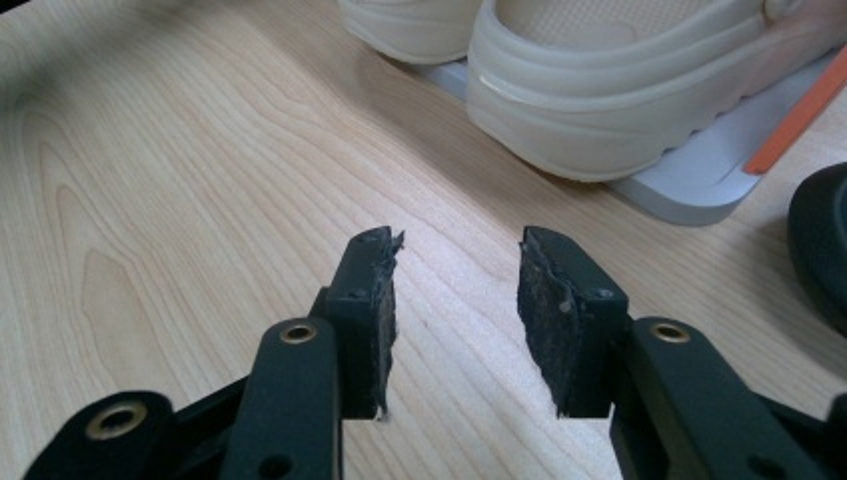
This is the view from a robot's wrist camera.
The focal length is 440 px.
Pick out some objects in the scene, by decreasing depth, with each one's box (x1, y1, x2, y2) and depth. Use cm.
orange stick: [743, 46, 847, 174]; 14.7 cm
black round object: [787, 164, 847, 336]; 14.0 cm

